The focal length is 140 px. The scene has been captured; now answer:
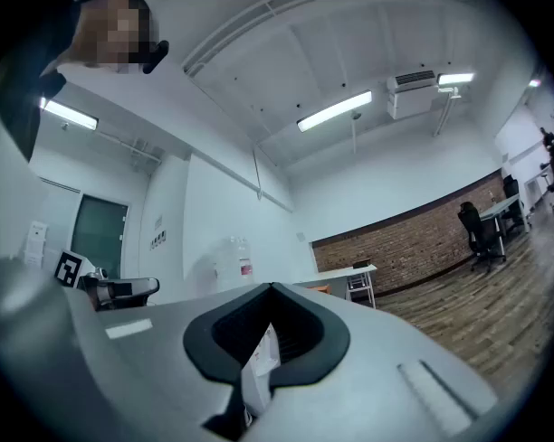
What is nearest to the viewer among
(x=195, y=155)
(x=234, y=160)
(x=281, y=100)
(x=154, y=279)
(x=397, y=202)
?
(x=154, y=279)

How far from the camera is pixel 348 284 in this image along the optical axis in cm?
167.9

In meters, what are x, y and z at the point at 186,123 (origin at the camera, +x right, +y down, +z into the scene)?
(-0.846, -0.916, 0.969)

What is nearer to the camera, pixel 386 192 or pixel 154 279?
pixel 154 279

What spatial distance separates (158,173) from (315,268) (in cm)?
320.2

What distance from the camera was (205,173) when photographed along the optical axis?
1.12m

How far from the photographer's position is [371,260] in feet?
7.27

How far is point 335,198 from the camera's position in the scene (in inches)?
104.28

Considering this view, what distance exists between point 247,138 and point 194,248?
1.97 metres

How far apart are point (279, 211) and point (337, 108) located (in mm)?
1796

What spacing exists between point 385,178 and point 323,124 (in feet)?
5.14

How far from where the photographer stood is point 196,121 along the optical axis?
3.613ft

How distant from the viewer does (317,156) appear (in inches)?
107.27

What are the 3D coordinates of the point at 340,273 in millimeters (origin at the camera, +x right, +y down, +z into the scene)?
(960, 789, 1880)

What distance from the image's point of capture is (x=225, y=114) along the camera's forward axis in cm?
165.1

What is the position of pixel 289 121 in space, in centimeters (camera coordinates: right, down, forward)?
(21.6, -171.3, 204.4)

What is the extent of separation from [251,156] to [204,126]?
2.777 ft

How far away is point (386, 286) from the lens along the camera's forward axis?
1.97 m

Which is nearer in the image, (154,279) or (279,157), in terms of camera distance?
(154,279)

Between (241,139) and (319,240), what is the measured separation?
2382mm

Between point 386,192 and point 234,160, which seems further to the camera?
point 386,192

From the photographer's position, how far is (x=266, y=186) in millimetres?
2069

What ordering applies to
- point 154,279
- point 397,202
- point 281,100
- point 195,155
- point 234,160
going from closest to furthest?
1. point 154,279
2. point 195,155
3. point 234,160
4. point 281,100
5. point 397,202
